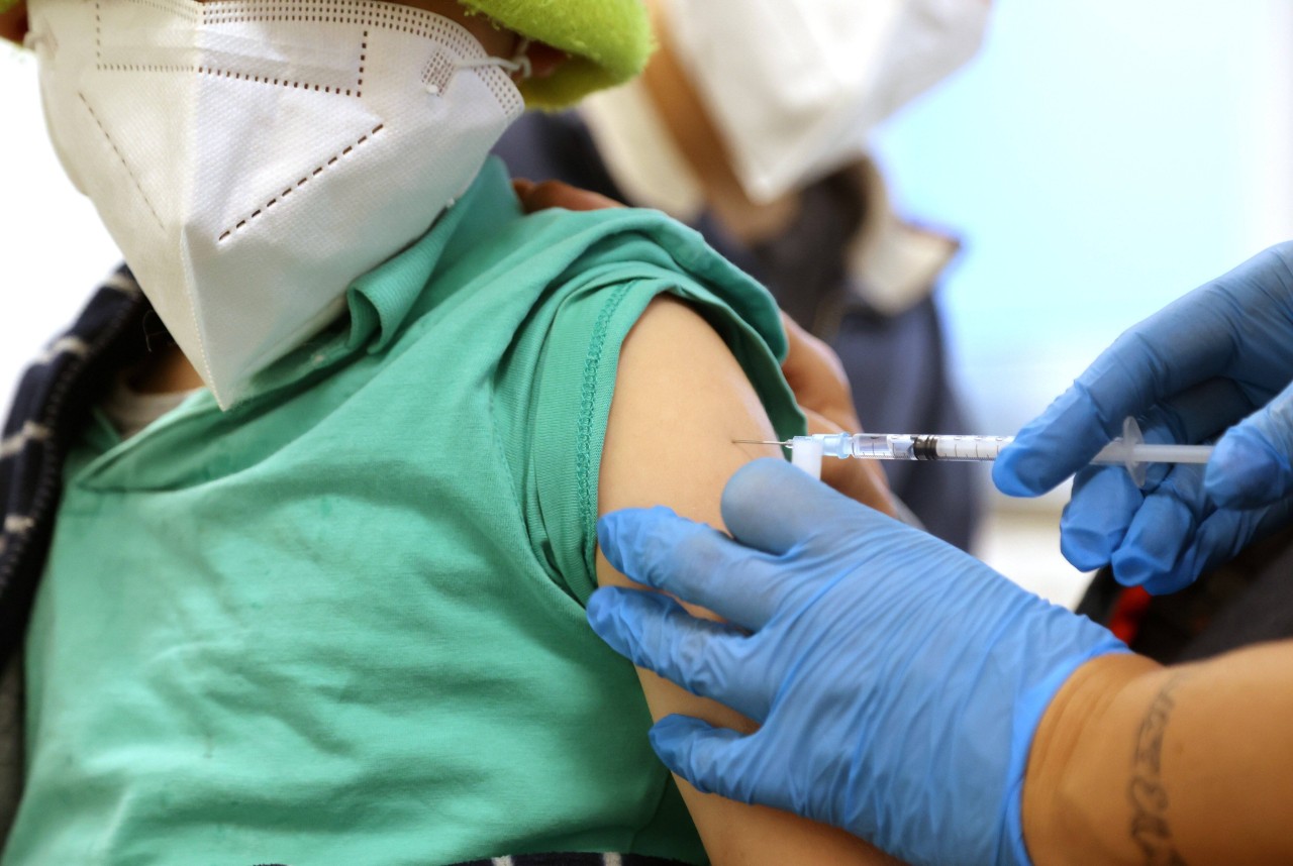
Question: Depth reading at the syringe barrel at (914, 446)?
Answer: 50.5 cm

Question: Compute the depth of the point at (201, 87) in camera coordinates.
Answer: 48.8 cm

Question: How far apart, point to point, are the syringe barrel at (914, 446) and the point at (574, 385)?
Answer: 10.6 cm

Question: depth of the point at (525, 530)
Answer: 49.9 cm

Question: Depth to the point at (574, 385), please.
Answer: 49.4 cm

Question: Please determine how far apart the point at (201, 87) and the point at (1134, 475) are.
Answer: 29.7 cm

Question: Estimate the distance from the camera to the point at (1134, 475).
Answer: 48.5 cm

